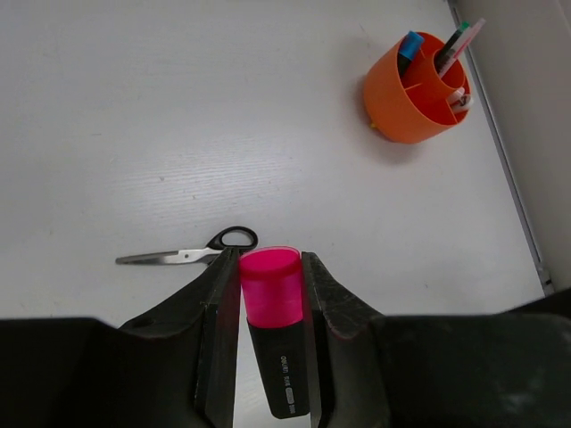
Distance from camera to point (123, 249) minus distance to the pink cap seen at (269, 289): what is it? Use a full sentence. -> From the viewpoint, point (123, 249) is farther than the pink cap seen at (269, 289) by approximately 23 cm.
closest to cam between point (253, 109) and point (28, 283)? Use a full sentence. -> Measured from the camera, the closer of point (253, 109) and point (28, 283) is point (28, 283).
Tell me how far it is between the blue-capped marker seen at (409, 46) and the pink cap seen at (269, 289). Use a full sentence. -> A straight line from the blue-capped marker seen at (409, 46) to the pink cap seen at (269, 289) would be 48 cm long.
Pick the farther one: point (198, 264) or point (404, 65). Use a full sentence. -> Between point (198, 264) and point (404, 65), the one lying at greater depth is point (404, 65).
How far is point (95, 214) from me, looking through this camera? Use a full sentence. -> Seen from the camera, point (95, 214) lies at a depth of 36 cm.
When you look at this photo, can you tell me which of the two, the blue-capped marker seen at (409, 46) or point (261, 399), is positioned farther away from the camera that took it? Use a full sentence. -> Of the blue-capped marker seen at (409, 46) and point (261, 399), the one with the larger depth is the blue-capped marker seen at (409, 46).
